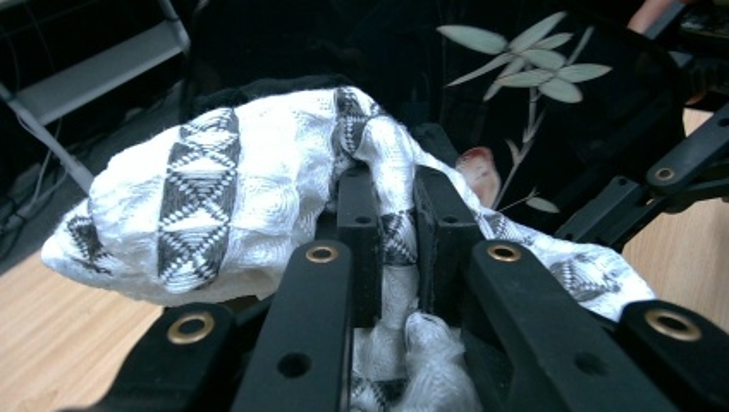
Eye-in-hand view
The extra depth of the spot at pixel (54, 194) over the spot at pixel (245, 220) is 1533 millimetres.
Relative to the camera, the spot at pixel (155, 124) sits at a depth of 1904 millimetres.
The range from the camera to the spot at pixel (164, 222) is 85 millimetres.
